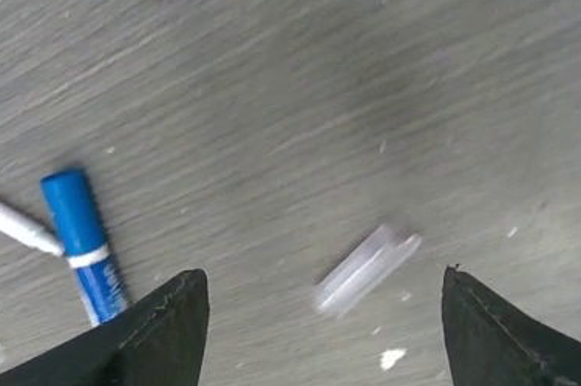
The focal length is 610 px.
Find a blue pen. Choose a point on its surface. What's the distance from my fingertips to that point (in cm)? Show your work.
Where the fingertips would meet: pixel (319, 282), depth ≈ 14.9 cm
Blue pen: pixel (67, 193), depth ≈ 22.4 cm
Forward = object depth − fingertip depth = 22.4 − 14.9 = 7.5 cm
Right of the fingertips ≈ -9.5 cm
Down from the fingertips ≈ -2.4 cm
Straight-line distance = √(forward² + right² + down²) = √(7.5² + (-9.5)² + (-2.4)²) = 12.3 cm
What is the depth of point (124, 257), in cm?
24.2
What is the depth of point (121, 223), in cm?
23.7
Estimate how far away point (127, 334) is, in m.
0.101
